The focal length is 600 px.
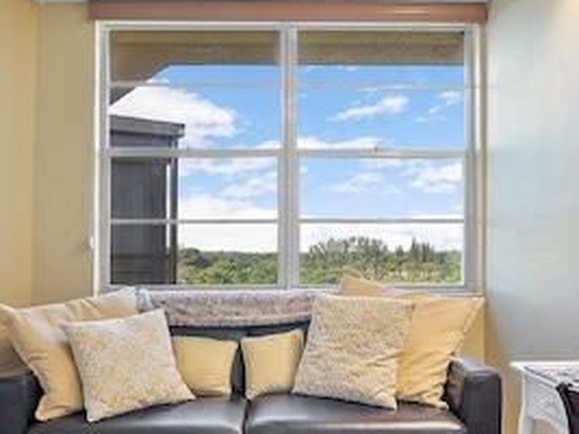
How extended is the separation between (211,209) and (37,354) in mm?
1508

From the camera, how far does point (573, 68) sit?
106 inches

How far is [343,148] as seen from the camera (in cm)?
386

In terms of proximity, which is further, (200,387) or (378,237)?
(378,237)

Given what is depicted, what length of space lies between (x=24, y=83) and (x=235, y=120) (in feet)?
4.15

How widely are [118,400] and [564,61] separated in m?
2.49

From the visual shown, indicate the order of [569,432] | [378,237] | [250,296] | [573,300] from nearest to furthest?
[569,432]
[573,300]
[250,296]
[378,237]

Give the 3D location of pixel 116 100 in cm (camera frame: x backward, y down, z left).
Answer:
(-386, -72, 109)

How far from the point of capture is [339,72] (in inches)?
153

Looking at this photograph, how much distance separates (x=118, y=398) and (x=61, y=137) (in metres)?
1.82

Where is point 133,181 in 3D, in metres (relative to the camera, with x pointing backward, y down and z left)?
(-3.84, -0.21, 0.99)

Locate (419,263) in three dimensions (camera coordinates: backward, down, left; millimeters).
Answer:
(-3809, 307, -825)

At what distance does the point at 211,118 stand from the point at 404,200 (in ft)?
4.37

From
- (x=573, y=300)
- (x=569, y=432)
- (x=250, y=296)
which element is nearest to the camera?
(x=569, y=432)

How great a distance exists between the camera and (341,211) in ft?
12.6

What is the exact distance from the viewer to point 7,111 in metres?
3.54

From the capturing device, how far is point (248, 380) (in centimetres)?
298

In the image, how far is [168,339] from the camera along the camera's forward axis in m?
2.93

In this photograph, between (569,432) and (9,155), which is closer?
(569,432)

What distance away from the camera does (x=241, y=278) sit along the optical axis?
3796mm

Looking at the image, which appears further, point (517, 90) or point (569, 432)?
point (517, 90)

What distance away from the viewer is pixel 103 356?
8.61ft

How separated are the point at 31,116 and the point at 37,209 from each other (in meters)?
0.56
